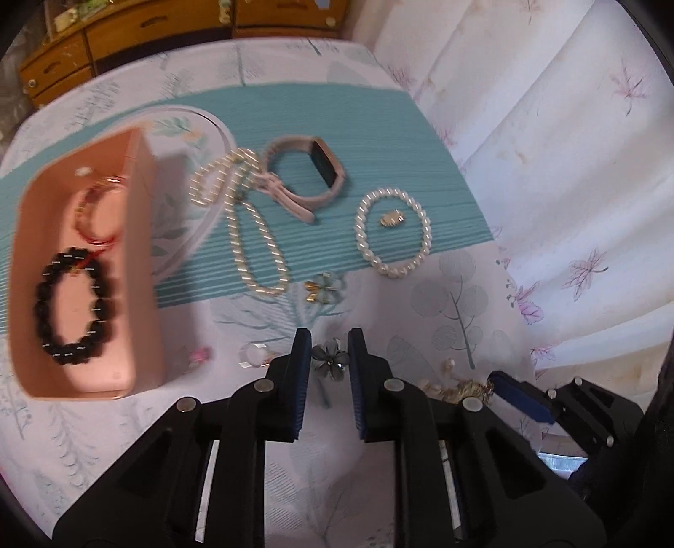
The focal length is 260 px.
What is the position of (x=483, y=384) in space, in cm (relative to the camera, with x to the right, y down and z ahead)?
(12.1, 9.3, 16.3)

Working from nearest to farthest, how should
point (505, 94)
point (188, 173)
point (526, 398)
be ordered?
point (526, 398)
point (188, 173)
point (505, 94)

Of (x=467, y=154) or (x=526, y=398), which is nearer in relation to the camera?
(x=526, y=398)

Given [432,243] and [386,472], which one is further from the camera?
[432,243]

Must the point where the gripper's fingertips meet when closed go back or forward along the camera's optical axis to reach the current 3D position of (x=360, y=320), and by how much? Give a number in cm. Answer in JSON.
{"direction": "forward", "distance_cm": 3.1}

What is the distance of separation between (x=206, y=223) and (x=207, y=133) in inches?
3.60

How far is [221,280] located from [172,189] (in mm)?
83

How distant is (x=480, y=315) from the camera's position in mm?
184

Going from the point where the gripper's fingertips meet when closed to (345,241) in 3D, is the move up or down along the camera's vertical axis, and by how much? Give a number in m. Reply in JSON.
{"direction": "up", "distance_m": 0.052}

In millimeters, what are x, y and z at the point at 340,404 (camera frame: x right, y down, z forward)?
(6, 83, 141)

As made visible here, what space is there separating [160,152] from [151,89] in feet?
0.419

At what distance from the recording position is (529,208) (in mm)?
263

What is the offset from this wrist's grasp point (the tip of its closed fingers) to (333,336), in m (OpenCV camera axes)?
(0.002, 0.007, 0.023)

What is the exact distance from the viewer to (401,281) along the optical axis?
0.177m

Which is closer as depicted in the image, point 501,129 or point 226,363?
point 226,363

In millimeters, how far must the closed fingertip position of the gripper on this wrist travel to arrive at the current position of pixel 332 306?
31

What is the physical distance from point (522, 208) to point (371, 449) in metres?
0.337

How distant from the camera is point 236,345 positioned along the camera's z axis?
0.456 feet

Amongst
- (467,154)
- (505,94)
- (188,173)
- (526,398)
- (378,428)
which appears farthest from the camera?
(467,154)

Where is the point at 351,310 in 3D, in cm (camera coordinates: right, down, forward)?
(1.3, 2.7, 16.2)

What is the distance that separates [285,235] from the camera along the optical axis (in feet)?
0.553

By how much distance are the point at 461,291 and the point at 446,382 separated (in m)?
0.072

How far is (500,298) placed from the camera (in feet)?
0.640

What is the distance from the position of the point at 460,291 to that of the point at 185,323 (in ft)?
0.646

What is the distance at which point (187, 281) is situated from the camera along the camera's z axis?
0.471 feet

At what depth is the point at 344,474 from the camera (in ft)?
0.411

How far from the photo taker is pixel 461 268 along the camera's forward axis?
0.636 feet
